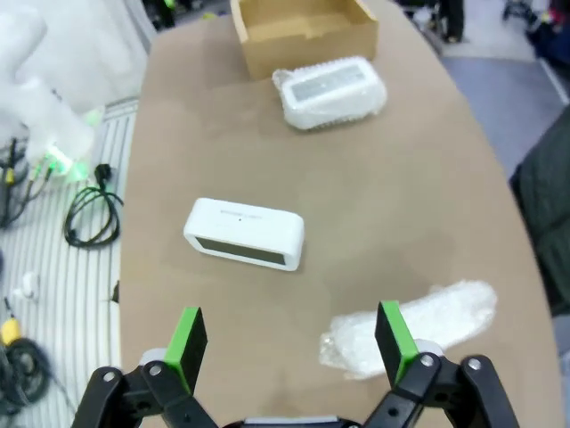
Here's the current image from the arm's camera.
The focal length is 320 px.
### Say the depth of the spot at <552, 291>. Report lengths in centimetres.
47.1cm.

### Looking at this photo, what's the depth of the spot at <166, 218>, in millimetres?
448mm.

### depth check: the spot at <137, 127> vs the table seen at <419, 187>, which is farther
The spot at <137, 127>.

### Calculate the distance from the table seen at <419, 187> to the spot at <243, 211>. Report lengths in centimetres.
25.0cm.

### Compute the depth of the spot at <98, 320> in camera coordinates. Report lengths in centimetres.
52.4cm.

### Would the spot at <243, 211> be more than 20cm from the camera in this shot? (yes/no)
Yes.

